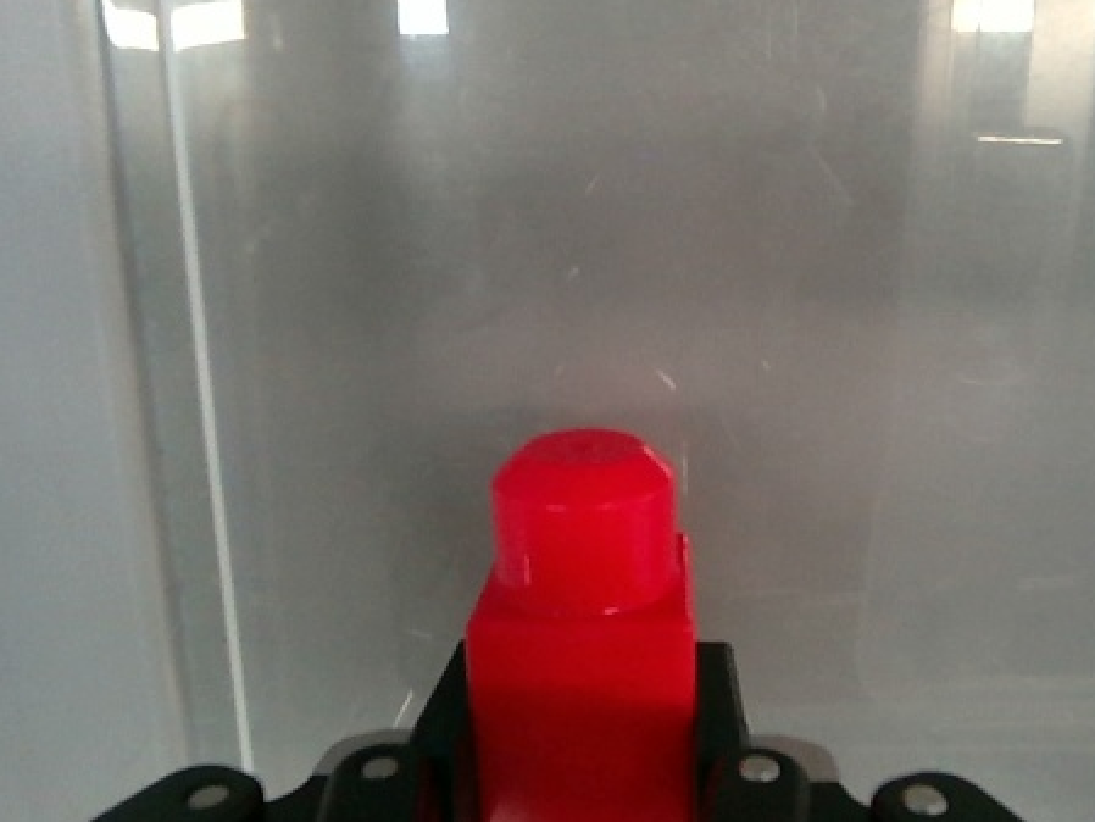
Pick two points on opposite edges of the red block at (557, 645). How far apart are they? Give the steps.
Real span ≈ 3.1 cm
Opposite edges: (464, 645), (696, 645)
Span in pixels = 696 - 464 = 232 px
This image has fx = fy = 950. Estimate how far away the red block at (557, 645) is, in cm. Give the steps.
Distance from the camera = focal length · real span / span in pixels = 950 · 3.1 / 232 = 12.7 cm
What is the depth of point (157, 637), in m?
0.175
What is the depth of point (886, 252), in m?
0.151
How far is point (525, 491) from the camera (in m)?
0.130
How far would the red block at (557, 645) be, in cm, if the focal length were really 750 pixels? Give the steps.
Distance from the camera = focal length · real span / span in pixels = 750 · 3.1 / 232 = 10.0 cm
